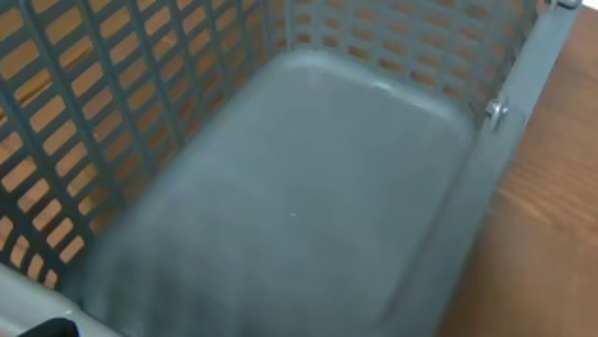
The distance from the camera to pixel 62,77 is 41.1 cm.
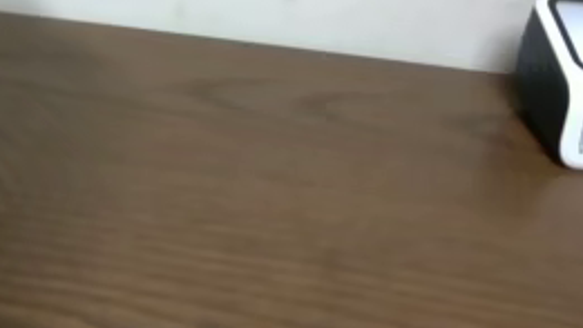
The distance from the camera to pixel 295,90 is 54.6 cm.
